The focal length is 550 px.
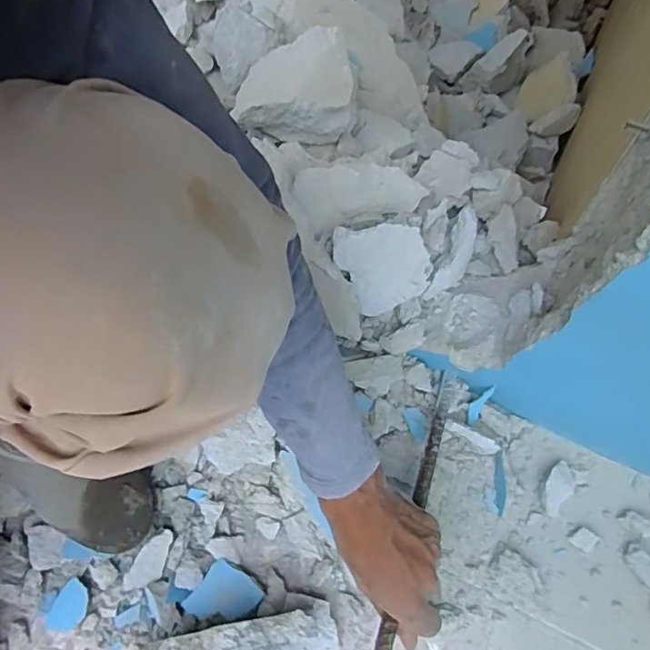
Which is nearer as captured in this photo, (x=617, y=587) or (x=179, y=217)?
(x=179, y=217)

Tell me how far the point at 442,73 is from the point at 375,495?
3.989ft

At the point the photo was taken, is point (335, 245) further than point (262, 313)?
Yes

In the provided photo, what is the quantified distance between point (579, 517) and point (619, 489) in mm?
58

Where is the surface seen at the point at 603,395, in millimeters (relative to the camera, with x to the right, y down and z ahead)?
(297, 76, 599)

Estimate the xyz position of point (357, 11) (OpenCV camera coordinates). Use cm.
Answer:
(5.3, -51.2, 90.0)

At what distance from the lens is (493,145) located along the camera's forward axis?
1.190m

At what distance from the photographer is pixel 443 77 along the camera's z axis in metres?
1.370

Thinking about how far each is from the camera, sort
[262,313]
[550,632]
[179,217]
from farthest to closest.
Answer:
[550,632] → [262,313] → [179,217]

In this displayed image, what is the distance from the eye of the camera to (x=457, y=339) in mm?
615

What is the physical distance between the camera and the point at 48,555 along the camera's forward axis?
1.848ft

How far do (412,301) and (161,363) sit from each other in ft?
1.545

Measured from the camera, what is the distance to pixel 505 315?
1.996ft

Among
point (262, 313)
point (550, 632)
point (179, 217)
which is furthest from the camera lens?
point (550, 632)

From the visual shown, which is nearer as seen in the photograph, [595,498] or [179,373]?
[179,373]

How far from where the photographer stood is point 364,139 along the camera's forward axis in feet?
2.557

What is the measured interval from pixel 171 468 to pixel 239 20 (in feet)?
2.105

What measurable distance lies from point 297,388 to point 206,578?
0.287 meters

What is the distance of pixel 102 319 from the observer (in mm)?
161

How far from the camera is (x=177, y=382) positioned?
17.6 centimetres

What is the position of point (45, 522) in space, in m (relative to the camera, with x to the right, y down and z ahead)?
(-0.294, 0.207, 0.564)

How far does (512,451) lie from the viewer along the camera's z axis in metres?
0.634

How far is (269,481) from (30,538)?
256 mm
